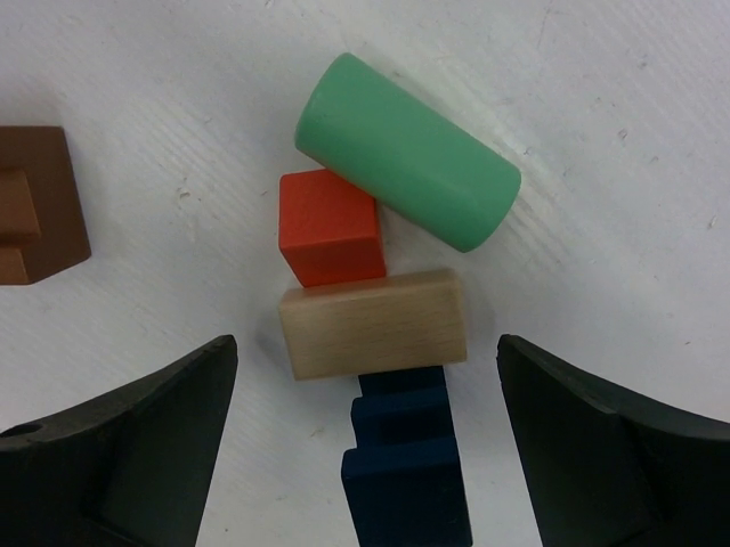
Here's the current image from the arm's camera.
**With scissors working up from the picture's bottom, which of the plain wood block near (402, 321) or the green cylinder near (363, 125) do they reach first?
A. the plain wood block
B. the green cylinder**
A.

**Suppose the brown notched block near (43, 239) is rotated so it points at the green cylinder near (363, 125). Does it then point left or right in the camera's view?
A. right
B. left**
A.

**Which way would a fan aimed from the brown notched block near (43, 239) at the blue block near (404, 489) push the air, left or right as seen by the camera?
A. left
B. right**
B.

